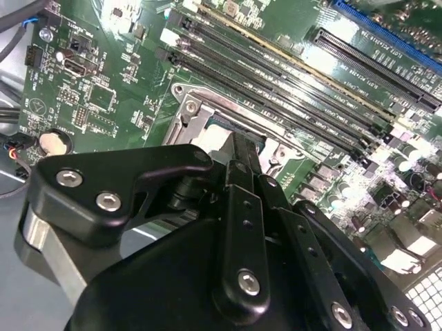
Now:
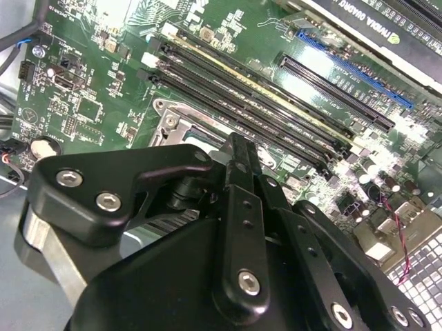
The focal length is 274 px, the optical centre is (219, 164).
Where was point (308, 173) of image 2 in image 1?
[341, 162]
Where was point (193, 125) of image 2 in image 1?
[215, 111]
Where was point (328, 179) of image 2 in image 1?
[366, 167]
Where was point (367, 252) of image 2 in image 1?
[407, 247]
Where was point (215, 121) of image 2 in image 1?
[239, 106]
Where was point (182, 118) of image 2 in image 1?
[204, 104]
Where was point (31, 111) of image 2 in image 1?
[39, 101]
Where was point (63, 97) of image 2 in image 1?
[73, 85]
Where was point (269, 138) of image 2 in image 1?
[299, 124]
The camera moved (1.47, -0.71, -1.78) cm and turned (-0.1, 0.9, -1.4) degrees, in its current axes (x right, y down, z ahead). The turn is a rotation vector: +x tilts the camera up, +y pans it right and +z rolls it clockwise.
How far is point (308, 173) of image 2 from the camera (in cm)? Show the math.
Same point in image 1: (341, 162)
Lens distortion: small
With the camera's turn undone = (341, 162) rotated by (0.1, -0.9, 1.4) degrees = (336, 164)
Shift in x = 336 - 308 = 28 px
Pixels from centre = 336 - 219 = 117 px
Depth = (focal length · move right - pixels from centre · move ahead) / shift = (274 · 1.47 - 117 · (-1.78)) / 28 = (402.78 - (-208.26)) / 28 = 611.04 / 28 = 21.8 cm
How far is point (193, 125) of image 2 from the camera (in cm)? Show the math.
Same point in image 1: (215, 111)
Lens distortion: small
With the camera's turn undone = (215, 111) rotated by (0.1, -0.9, 1.4) degrees = (212, 110)
Shift in x = 212 - 193 = 19 px
Pixels from centre = 212 - 219 = -7 px
Depth = (focal length · move right - pixels from centre · move ahead) / shift = (274 · 1.47 - (-7) · (-1.78)) / 19 = (402.78 - 12.46) / 19 = 390.32 / 19 = 20.5 cm
